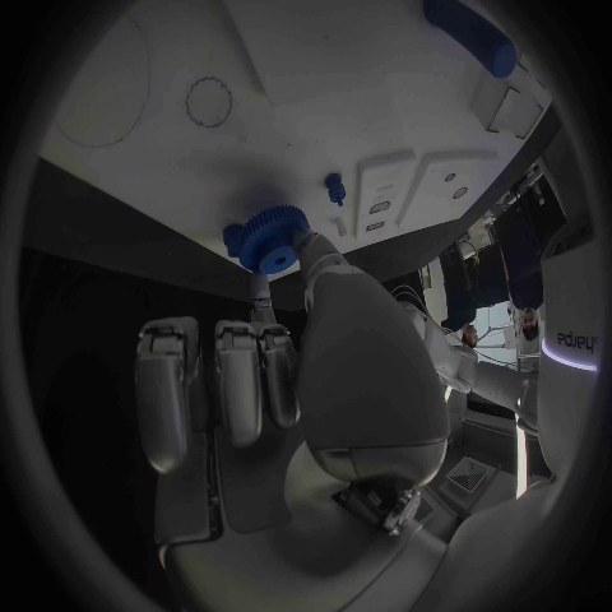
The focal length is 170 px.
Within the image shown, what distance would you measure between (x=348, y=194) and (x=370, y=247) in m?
0.16

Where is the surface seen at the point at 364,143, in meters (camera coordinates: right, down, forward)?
(0.045, -0.094, 0.097)

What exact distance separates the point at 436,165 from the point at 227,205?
18.8cm

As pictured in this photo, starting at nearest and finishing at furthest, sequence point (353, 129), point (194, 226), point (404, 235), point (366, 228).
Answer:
point (353, 129)
point (194, 226)
point (366, 228)
point (404, 235)

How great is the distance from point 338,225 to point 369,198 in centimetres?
4.5

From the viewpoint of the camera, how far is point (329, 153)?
10.3cm

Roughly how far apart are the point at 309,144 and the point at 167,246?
153mm

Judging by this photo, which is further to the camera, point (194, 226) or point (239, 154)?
point (194, 226)

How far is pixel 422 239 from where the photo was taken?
299 mm

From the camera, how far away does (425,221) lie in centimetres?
21.5

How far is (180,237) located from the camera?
135mm

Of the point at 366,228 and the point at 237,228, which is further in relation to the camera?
the point at 366,228

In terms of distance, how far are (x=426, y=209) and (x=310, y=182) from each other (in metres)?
0.17

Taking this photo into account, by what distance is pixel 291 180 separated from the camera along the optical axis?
0.12 meters

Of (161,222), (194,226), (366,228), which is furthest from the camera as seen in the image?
(366,228)

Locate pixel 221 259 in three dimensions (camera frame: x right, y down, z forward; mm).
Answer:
(-102, -47, 198)

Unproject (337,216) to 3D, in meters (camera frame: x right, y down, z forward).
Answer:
(0.040, -0.081, 0.180)

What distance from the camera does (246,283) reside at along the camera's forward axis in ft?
0.98

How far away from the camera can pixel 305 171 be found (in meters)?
0.12

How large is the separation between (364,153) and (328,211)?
0.07 m

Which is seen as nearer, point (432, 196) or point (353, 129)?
point (353, 129)

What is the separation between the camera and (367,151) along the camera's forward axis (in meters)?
0.10

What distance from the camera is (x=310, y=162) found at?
0.11 metres
